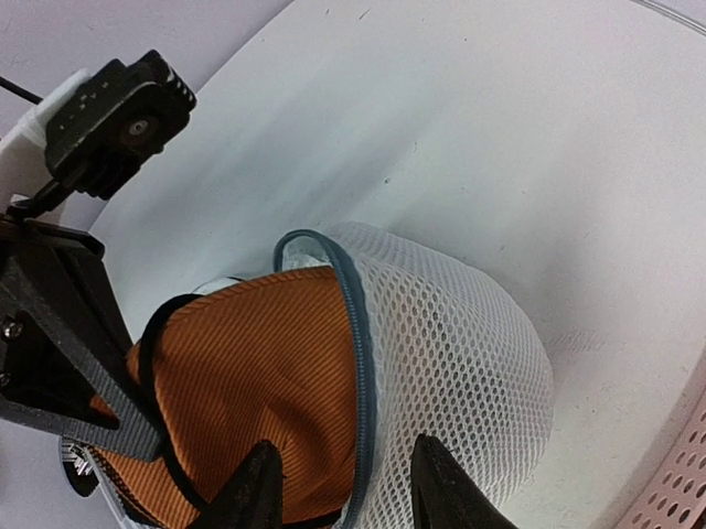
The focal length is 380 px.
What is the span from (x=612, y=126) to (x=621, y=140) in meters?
0.02

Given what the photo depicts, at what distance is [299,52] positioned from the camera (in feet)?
1.36

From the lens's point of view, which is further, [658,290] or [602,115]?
[602,115]

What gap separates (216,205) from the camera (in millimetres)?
369

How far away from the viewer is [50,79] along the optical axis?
0.33 metres

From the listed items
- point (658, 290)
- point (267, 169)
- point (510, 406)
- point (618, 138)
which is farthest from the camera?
point (267, 169)

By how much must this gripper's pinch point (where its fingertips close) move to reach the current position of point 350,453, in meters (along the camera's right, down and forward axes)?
(0.001, 0.017, 0.033)

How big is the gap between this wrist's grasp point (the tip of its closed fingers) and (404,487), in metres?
0.04

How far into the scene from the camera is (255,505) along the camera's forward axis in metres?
0.07

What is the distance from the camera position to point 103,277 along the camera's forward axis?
0.13 meters

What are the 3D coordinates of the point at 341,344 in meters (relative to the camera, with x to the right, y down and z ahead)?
(-0.001, 0.026, 0.125)

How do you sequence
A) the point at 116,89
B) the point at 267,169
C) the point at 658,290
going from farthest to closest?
the point at 267,169
the point at 658,290
the point at 116,89

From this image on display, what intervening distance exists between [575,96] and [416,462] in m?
0.32

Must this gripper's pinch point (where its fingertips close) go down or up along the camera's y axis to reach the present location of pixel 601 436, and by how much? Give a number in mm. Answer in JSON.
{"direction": "down", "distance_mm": 58}

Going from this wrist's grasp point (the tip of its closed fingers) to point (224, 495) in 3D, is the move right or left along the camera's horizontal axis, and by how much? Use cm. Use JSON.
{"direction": "left", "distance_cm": 2.5}

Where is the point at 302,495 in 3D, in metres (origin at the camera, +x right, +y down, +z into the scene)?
(-0.015, 0.082, 0.118)

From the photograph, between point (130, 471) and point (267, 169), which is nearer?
point (130, 471)

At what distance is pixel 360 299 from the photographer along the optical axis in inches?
4.61

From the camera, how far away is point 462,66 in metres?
0.32

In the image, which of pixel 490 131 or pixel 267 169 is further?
pixel 267 169

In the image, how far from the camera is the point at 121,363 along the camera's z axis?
10.2cm

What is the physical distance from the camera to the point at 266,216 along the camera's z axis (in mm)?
339

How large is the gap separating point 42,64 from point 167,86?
1.357ft

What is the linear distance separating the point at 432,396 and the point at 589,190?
0.22 metres

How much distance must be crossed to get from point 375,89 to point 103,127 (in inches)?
11.78

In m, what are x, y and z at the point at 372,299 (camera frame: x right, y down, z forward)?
(0.008, 0.011, 0.118)

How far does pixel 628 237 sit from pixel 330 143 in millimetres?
265
